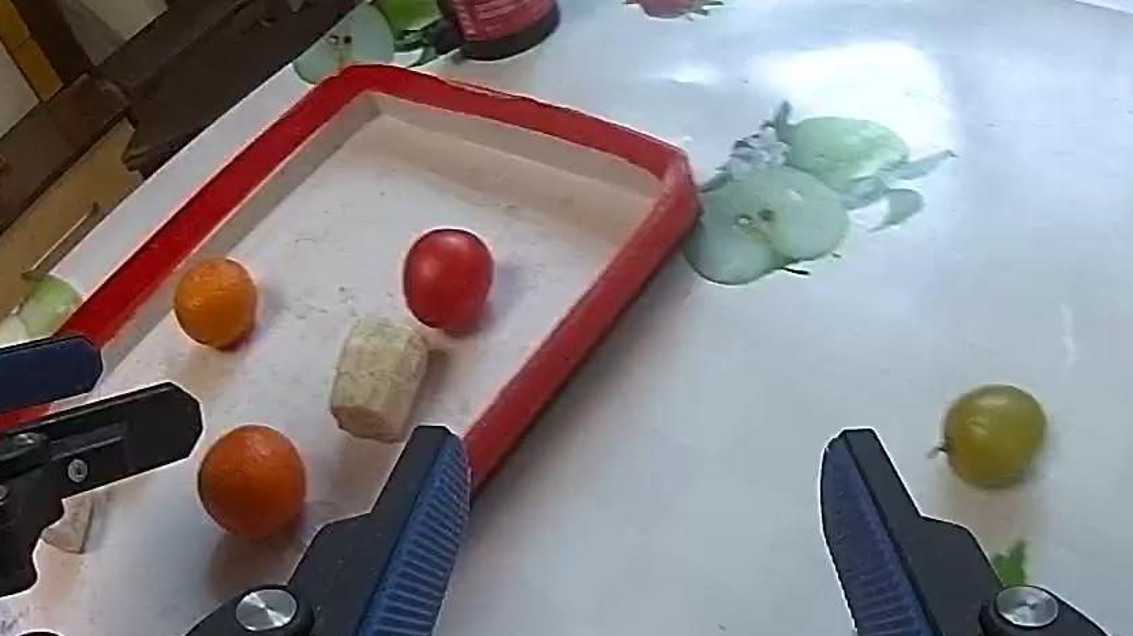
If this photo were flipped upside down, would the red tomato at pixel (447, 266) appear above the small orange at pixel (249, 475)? No
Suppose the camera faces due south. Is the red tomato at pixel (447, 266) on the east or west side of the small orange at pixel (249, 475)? West
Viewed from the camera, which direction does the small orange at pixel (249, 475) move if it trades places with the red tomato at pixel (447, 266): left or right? Right
